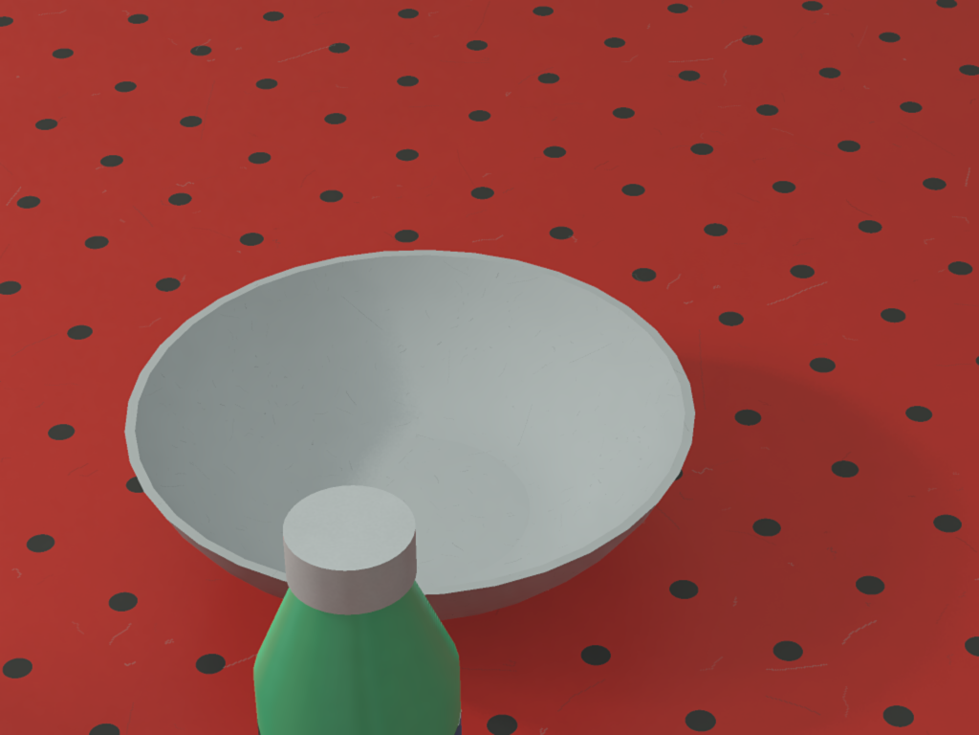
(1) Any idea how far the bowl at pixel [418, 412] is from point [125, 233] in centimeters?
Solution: 16.1 cm.
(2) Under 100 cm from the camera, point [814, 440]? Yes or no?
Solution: Yes.
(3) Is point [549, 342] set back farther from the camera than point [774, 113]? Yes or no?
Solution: No.
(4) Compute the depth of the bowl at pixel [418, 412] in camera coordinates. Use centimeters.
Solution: 83.2 cm.
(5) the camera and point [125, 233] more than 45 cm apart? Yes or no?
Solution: Yes.
